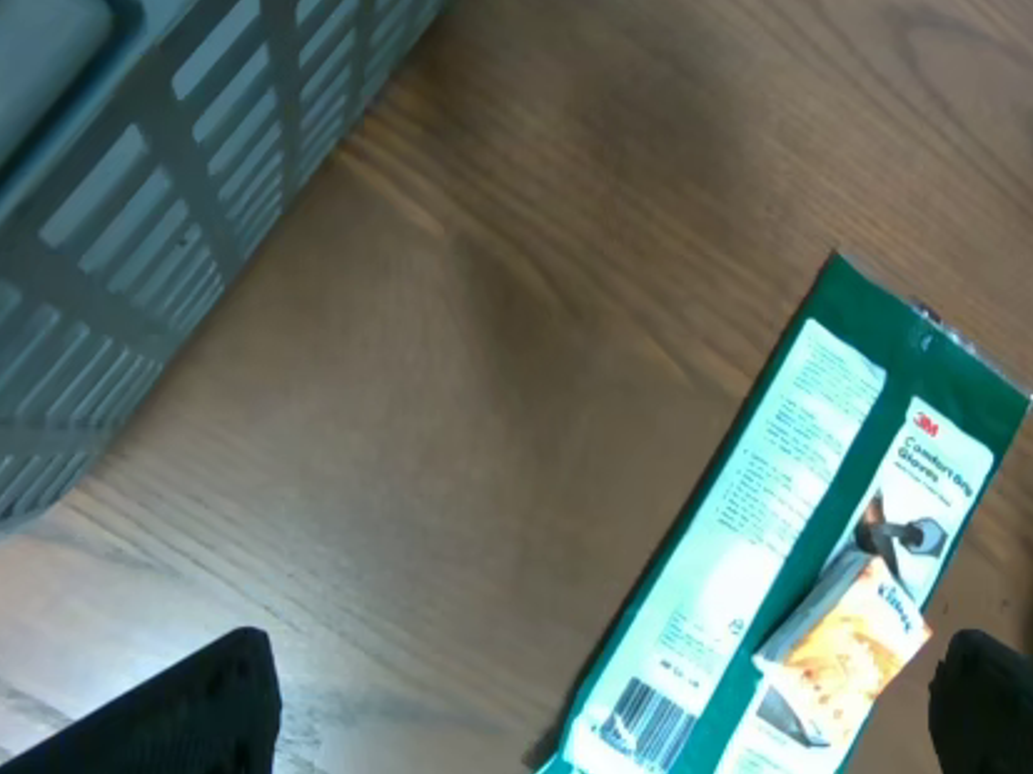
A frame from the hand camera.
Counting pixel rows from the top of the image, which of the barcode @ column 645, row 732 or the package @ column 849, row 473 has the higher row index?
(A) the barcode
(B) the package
(A)
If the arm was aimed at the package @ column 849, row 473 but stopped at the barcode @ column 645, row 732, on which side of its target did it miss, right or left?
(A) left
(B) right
(A)
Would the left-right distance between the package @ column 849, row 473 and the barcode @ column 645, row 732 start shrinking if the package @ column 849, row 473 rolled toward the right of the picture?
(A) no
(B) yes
(A)
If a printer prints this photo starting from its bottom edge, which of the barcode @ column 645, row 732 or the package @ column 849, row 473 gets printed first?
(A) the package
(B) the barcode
(B)
